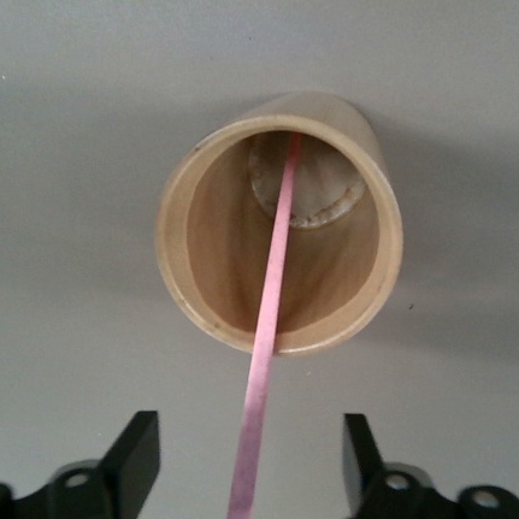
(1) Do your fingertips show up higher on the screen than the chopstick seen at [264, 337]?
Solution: no
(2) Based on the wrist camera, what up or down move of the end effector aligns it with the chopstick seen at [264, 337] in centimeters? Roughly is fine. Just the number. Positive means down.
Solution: -4
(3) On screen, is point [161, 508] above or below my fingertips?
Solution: below
